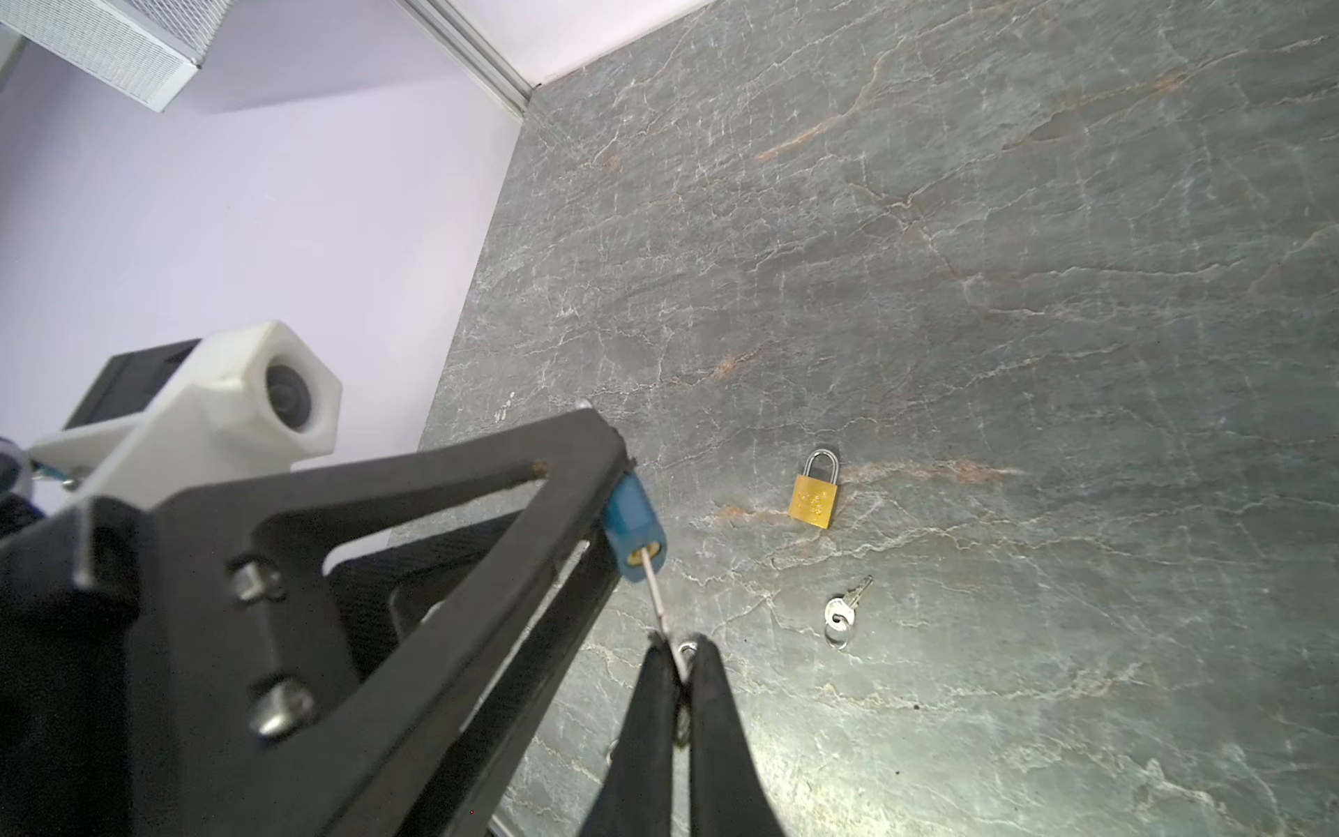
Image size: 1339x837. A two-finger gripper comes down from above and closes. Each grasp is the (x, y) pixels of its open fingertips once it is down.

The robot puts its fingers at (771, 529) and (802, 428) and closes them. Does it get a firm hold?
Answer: No

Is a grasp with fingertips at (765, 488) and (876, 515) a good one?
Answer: Yes

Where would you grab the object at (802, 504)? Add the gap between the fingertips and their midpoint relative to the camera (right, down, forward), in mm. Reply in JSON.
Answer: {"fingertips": [[785, 477], [858, 499]], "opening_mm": 46, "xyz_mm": [85, 47, 281]}

